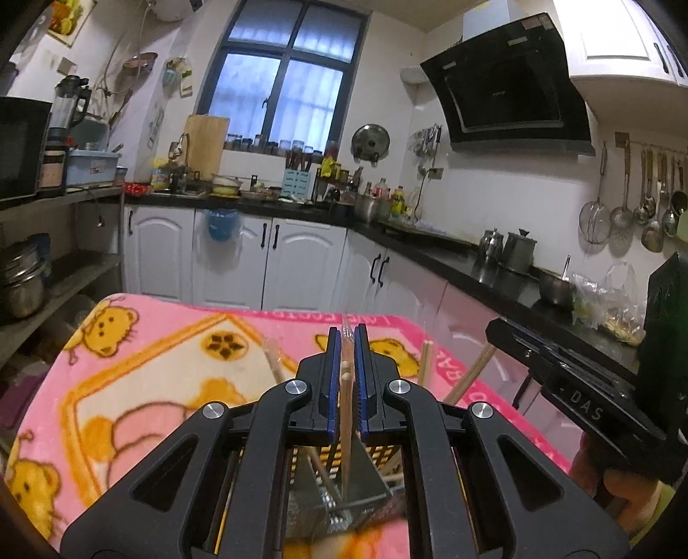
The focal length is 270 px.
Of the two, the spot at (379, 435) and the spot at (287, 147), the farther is the spot at (287, 147).
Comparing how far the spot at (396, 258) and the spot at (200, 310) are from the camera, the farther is the spot at (396, 258).
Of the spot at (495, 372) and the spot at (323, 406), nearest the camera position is the spot at (323, 406).
